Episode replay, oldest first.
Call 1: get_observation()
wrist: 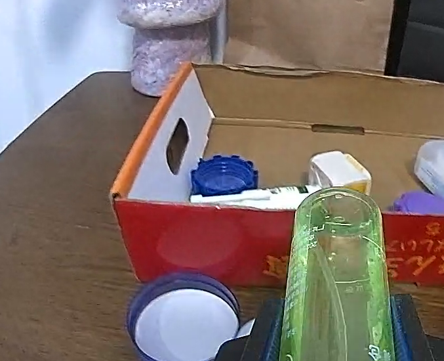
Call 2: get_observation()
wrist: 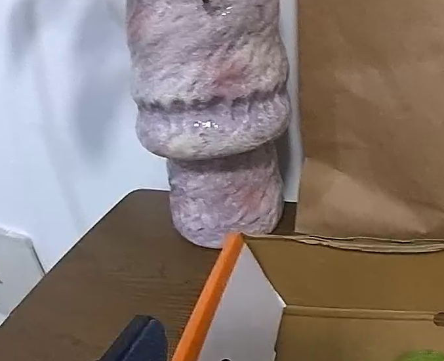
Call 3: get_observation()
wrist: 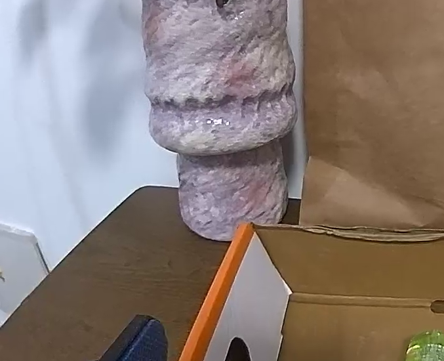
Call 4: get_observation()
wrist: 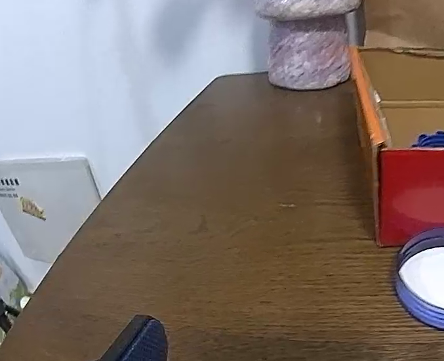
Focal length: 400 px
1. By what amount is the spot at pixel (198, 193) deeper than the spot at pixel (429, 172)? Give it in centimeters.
13.3 centimeters
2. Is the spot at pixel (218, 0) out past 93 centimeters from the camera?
no
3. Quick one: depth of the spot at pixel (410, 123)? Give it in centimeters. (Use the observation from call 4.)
35.6 centimeters
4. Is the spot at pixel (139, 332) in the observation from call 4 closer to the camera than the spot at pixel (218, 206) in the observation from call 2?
yes
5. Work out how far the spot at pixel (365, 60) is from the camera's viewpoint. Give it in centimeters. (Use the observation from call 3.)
30.0 centimeters
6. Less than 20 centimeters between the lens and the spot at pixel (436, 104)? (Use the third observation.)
no
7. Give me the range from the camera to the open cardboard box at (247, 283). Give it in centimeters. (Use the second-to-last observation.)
23.8 centimeters
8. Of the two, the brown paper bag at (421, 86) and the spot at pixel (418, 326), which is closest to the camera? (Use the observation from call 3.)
the spot at pixel (418, 326)
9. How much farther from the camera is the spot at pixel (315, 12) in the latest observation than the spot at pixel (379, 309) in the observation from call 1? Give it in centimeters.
31.5 centimeters
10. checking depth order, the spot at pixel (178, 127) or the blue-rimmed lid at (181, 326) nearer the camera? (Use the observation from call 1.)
the blue-rimmed lid at (181, 326)
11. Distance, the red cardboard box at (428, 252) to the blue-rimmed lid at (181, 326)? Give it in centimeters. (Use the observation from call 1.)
15.6 centimeters
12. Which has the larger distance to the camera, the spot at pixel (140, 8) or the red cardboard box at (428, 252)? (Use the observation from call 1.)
the spot at pixel (140, 8)
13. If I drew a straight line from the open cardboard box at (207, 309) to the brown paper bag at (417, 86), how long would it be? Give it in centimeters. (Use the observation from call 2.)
21.0 centimeters
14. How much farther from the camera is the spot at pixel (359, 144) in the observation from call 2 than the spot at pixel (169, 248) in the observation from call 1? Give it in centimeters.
7.1 centimeters
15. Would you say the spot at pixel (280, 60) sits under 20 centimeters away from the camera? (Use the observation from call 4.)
no
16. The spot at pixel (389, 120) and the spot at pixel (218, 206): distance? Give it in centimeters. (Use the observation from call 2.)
15.2 centimeters
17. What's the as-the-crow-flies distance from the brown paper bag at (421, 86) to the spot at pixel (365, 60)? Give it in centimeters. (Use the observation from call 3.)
5.1 centimeters
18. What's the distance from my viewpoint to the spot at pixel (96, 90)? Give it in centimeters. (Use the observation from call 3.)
50.5 centimeters
